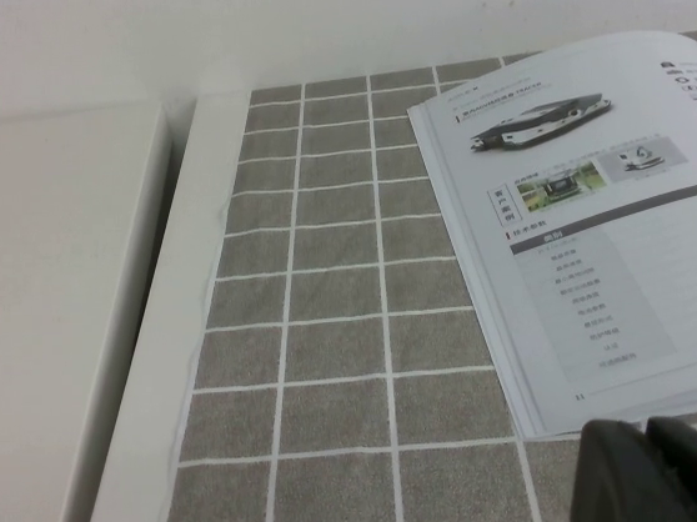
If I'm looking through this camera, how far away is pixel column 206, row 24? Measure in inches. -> It's 21.3 in away.
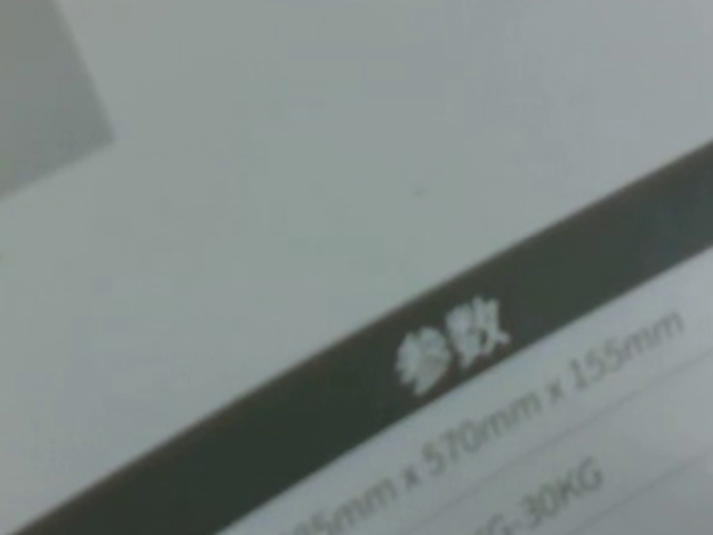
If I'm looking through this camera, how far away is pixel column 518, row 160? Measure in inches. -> It's 4.2 in away.
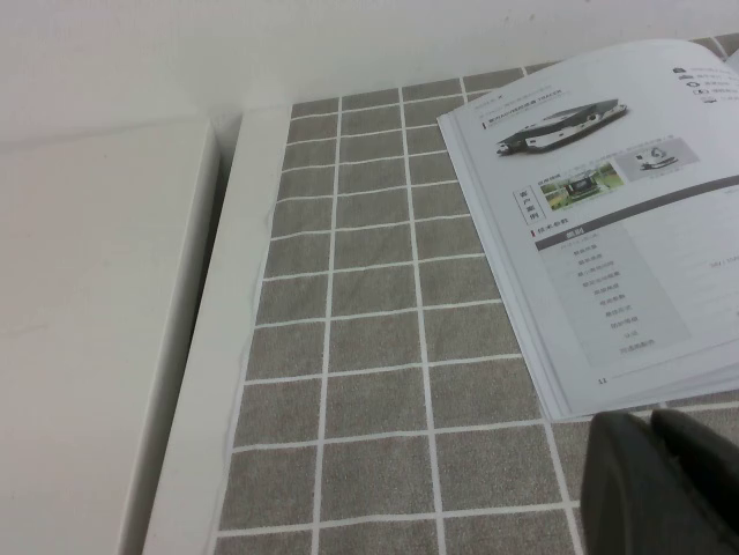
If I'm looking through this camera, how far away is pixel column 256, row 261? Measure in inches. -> It's 16.8 in away.
